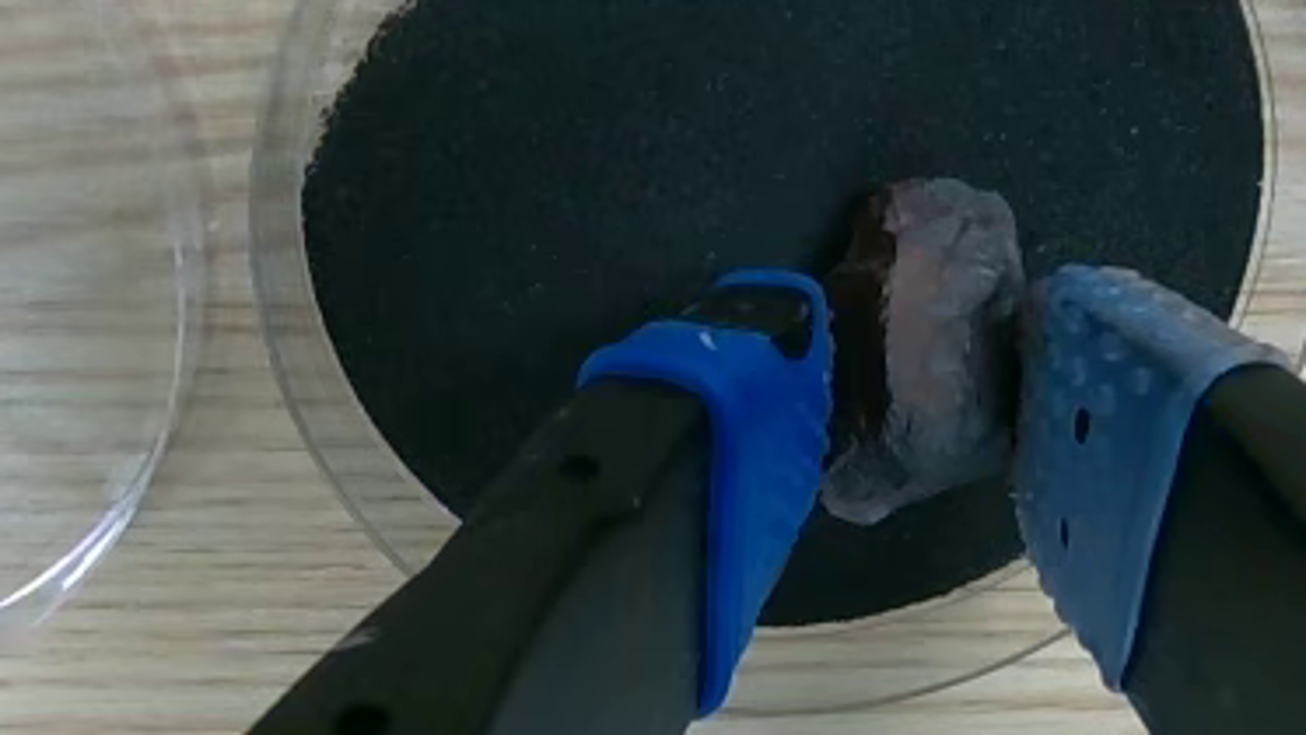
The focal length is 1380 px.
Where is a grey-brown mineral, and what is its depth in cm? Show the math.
Position in the image: (929, 344)
Endpoints: (839, 351), (1018, 356)
Size in the image = √((1018 - 839)² + (356 - 351)²) = 179 px
Physical size ≈ 1.9 cm
Distance from the camera = focal length × physical size / size in the image = 1380 × 1.9 / 179 = 14.6 cm
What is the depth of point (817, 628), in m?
0.142
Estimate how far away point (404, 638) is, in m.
0.088
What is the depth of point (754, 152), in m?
0.119
